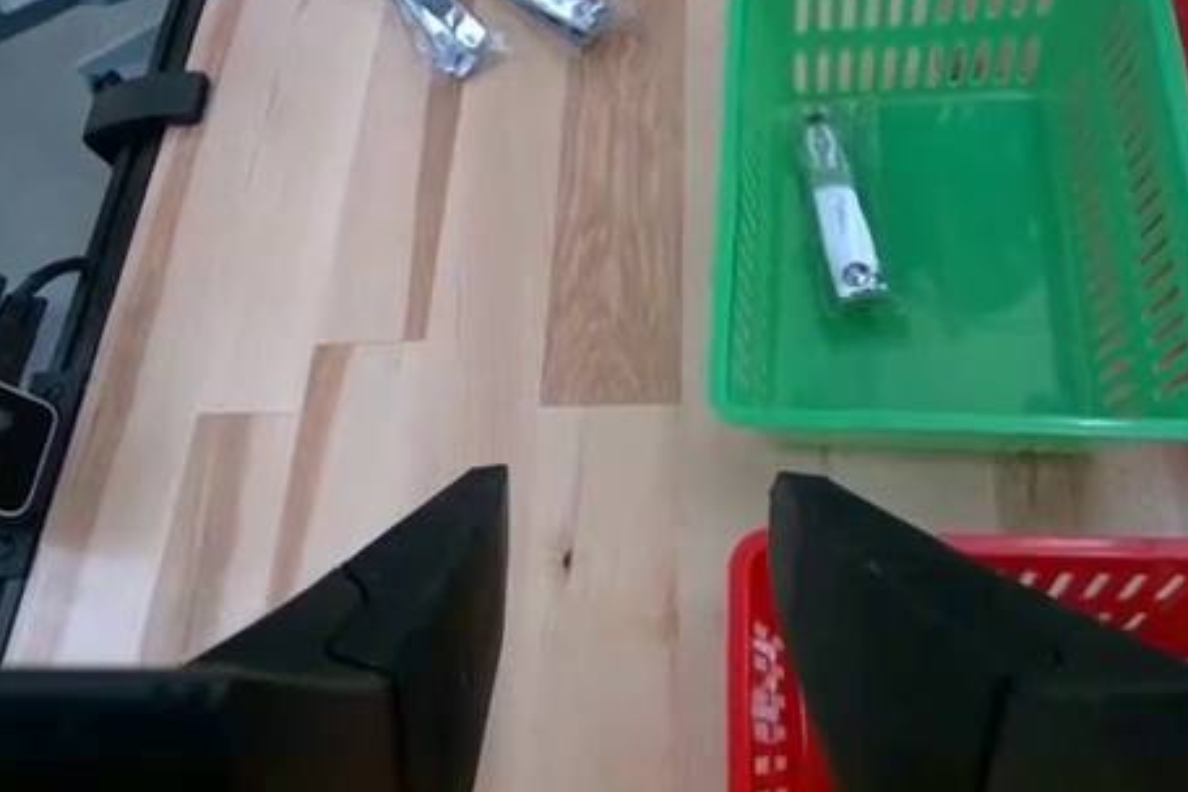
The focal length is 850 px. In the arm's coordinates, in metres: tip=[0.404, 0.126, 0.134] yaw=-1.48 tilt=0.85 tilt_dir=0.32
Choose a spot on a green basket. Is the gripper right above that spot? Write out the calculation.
Green basket: at (983, 45)
Spot straight below the gripper: (726, 644)
Offset right in the image ≈ 0.097 m
Offset up in the image ≈ 0.175 m
Image right, in the arm's axes = (cos(yaw), sin(yaw)) = (cos(-1.48), sin(-1.48)) = (0.091, -0.996)
Image up, in the arm's axes = (-sin(yaw), cos(yaw)) = (0.996, 0.091)
Move = offset right * image right + offset up * image up = 0.097 * (0.091, -0.996) + 0.175 * (0.996, 0.091) = (0.183, -0.081) m
Target = tip + move = (0.404, 0.126) + (0.183, -0.081) = (0.587, 0.045) m
Length of the move = sqrt(0.183^2 + (-0.081)^2) = 0.200 m
Lined up (within 0.02 m)? 0.200 >= 0.02, so no
